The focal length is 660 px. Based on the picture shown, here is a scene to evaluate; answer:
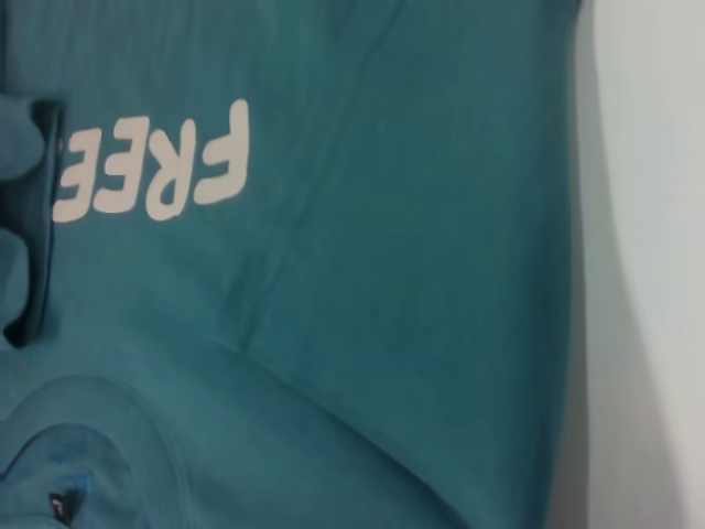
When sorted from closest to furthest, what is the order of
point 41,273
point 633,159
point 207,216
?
1. point 633,159
2. point 207,216
3. point 41,273

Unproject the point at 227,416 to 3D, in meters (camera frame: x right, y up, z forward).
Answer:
(-0.056, -0.063, 0.285)

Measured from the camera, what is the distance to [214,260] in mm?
312

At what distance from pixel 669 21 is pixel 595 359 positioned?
0.364ft

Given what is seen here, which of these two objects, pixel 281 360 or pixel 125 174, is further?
pixel 125 174

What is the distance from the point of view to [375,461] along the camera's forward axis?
0.242m

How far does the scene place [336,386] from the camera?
0.847 feet

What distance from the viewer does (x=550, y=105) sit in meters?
0.234

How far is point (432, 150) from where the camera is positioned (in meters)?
0.255

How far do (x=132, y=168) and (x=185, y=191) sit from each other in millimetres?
49

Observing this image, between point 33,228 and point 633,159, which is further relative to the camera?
point 33,228

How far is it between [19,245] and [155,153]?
124 mm

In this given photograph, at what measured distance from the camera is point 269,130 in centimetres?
31.0

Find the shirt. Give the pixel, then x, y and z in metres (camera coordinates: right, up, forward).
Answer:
(420, 276), at (0.023, -0.003, 0.248)

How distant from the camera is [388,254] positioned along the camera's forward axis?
0.257 metres

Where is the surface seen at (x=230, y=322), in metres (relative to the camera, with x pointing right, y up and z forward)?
(-0.057, -0.025, 0.298)

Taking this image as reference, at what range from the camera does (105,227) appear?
1.197 ft

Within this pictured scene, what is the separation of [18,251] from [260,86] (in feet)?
0.655
